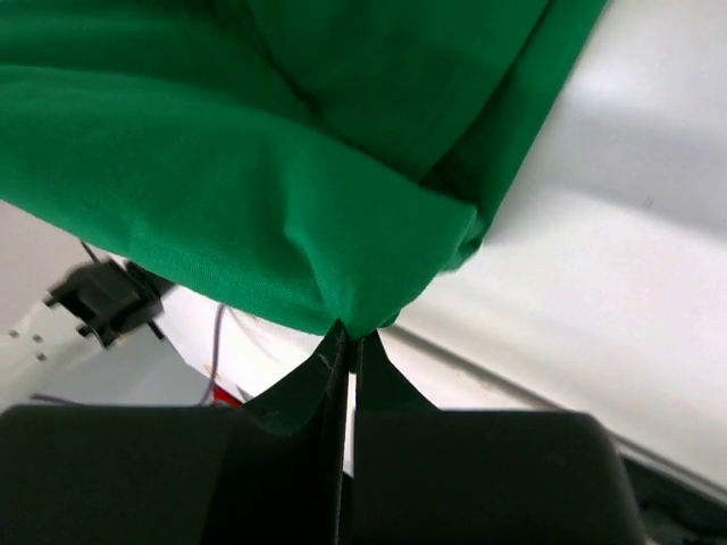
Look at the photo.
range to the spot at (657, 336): 24.6 centimeters
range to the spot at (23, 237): 68.2 centimeters
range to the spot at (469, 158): 23.4 centimeters
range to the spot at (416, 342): 39.7 centimeters
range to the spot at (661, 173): 18.7 centimeters
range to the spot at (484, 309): 31.6 centimeters
